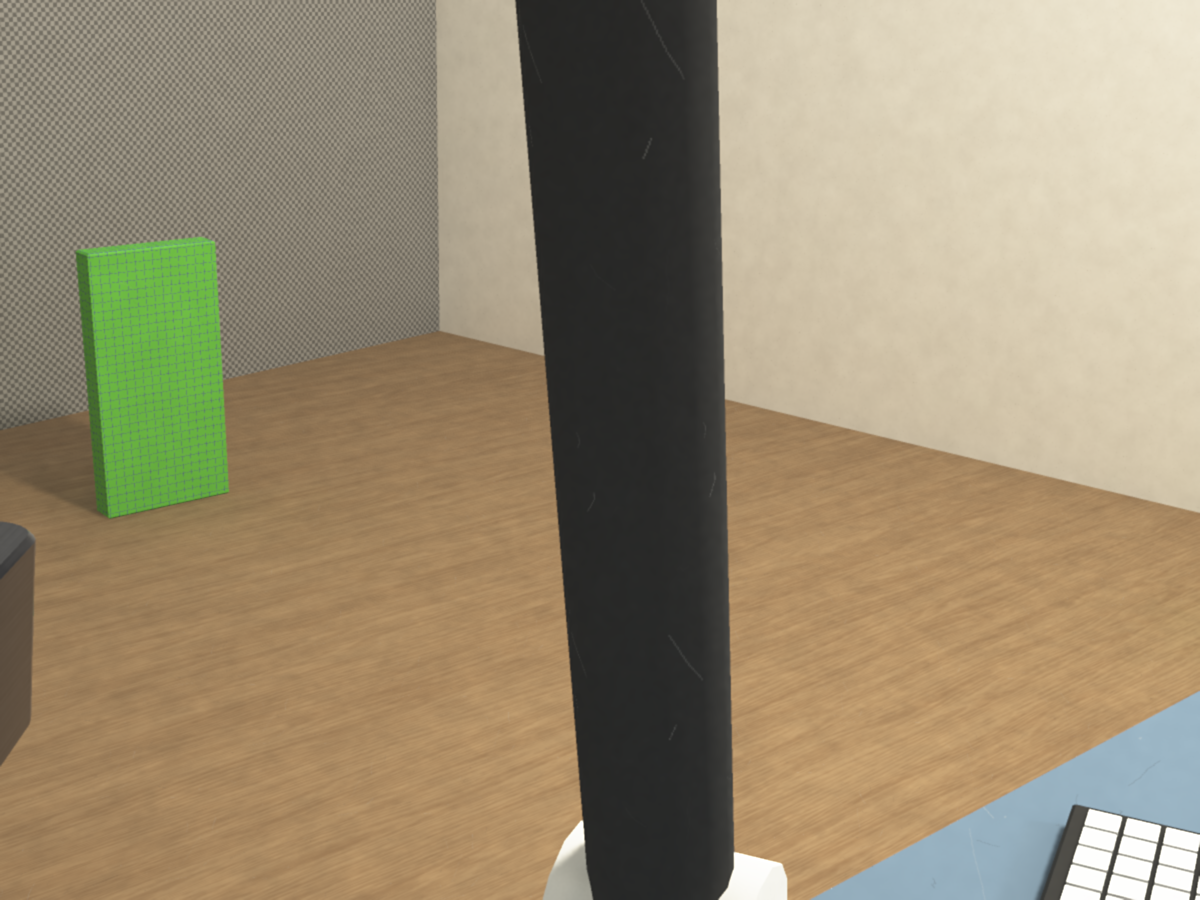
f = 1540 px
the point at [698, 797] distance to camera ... 0.47 metres
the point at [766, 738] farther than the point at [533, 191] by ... 2.08 metres
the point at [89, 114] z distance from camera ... 3.94 metres
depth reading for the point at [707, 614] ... 0.44 metres
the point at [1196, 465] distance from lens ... 3.52 metres
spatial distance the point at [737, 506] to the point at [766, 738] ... 1.09 metres
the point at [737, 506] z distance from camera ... 3.52 metres
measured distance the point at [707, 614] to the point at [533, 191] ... 0.13 metres
